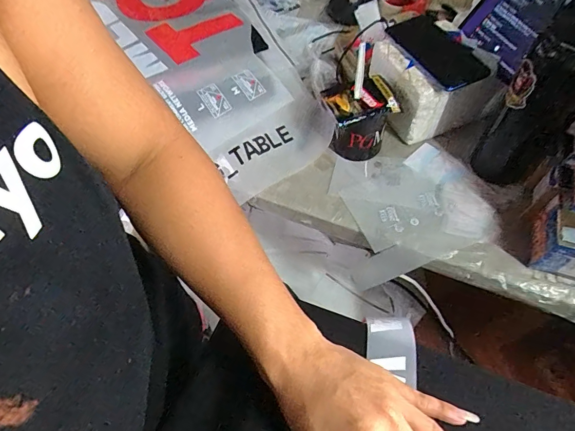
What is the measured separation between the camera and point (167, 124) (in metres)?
0.31

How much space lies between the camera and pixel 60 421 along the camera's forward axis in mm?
227

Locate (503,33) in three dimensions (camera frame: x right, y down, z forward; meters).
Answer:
(0.317, -0.267, 0.572)

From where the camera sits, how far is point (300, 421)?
0.28 meters

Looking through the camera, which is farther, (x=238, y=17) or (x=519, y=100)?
(x=238, y=17)

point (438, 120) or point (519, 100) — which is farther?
point (438, 120)

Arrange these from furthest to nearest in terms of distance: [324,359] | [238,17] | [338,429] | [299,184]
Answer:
[238,17]
[299,184]
[324,359]
[338,429]

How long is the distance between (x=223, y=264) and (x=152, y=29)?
1.944 ft

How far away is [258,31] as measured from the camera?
2.355ft

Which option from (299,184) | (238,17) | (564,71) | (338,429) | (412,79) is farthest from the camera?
(238,17)

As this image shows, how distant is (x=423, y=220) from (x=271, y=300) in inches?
13.43

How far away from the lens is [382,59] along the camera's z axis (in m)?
0.63

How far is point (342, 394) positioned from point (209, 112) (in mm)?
463

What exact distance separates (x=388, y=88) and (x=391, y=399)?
1.511 feet

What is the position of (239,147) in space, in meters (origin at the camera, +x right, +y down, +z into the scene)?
(-0.076, -0.108, 0.617)

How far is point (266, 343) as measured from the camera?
11.65 inches

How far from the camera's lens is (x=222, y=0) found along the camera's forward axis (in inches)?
29.98

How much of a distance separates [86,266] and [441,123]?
568mm

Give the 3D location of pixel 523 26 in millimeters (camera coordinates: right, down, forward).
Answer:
(330, -264, 542)

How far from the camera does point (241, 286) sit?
0.30 metres

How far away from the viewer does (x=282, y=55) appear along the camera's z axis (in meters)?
0.67

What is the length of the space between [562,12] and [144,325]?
1.747ft
